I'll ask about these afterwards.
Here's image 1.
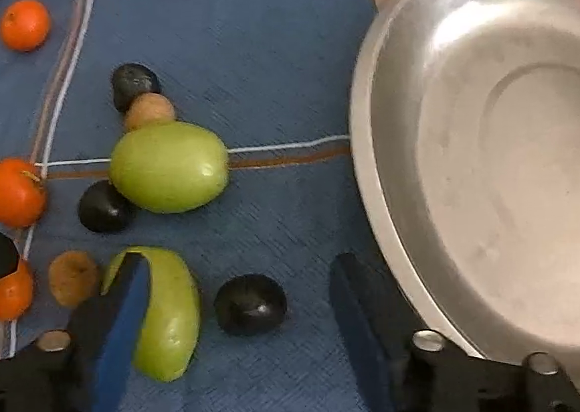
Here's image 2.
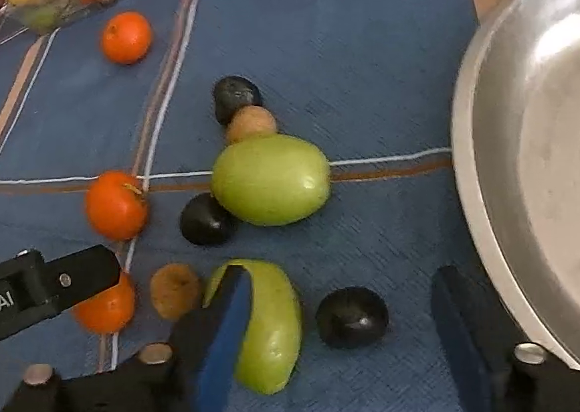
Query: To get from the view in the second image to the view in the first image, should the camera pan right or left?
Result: right
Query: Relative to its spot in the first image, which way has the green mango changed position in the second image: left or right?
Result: right
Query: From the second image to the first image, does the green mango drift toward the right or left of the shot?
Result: left
